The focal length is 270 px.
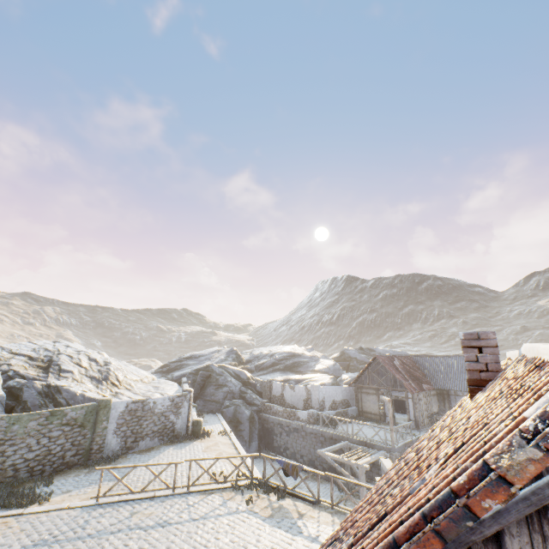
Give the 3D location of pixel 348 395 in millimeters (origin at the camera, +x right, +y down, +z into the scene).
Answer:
(7353, 12029, 27203)

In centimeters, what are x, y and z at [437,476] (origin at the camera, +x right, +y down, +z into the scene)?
(110, 137, 186)

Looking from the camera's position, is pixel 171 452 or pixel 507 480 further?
pixel 171 452

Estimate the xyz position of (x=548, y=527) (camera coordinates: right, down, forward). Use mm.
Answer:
(1539, 1423, 1541)

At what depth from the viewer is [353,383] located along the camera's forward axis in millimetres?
27156

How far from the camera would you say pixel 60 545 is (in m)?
8.62

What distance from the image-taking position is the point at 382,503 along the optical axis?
2.85 m

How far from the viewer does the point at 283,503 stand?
11.3 meters

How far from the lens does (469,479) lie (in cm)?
131

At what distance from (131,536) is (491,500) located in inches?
488

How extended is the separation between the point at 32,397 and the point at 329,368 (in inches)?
1286

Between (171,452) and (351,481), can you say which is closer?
(351,481)

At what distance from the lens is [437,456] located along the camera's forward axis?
2.44 meters

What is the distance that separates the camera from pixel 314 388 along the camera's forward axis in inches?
995

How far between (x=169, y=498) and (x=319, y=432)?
14.1m

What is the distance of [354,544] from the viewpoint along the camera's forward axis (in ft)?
7.57

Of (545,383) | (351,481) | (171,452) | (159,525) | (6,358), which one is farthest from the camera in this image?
(6,358)

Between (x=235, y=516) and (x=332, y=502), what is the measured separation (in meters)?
3.84

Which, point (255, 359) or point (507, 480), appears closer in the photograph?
point (507, 480)

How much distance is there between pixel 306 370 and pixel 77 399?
28285 mm

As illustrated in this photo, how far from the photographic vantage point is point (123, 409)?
54.5ft

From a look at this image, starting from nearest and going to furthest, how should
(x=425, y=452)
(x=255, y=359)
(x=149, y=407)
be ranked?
(x=425, y=452), (x=149, y=407), (x=255, y=359)

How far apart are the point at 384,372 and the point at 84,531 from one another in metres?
23.2
